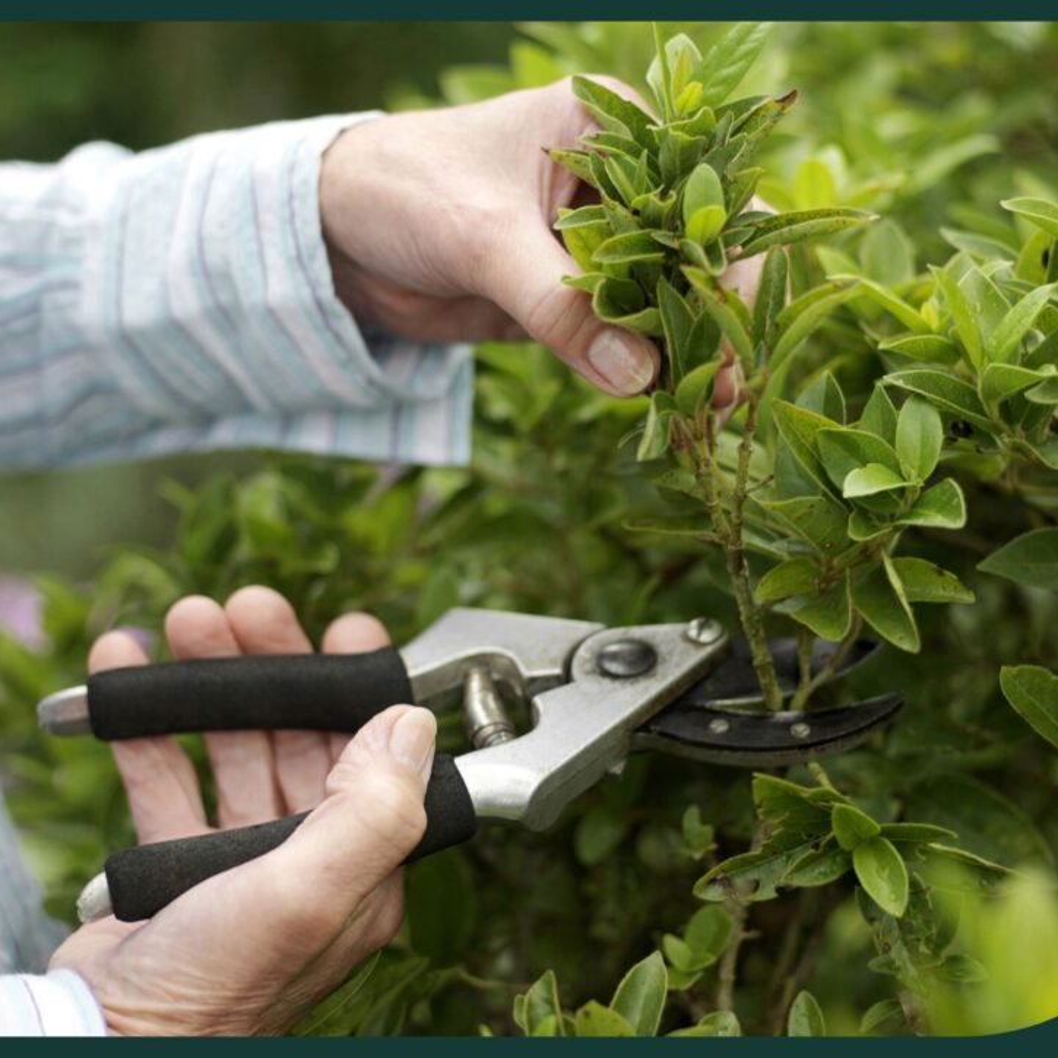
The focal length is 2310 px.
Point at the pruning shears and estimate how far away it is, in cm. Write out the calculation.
Pixel: (488, 680)
Endpoints: (51, 734), (902, 697)
Size in pixels = sqrt((902 - 51)^2 + (734 - 697)^2) = 852 px
True size ≈ 20.0 cm
Distance = focal length * true size / size in pixels = 2310 * 20.0 / 852 = 54.2 cm
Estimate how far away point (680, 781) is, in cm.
58.3
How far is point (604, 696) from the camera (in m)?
0.537
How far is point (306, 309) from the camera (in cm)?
60.5
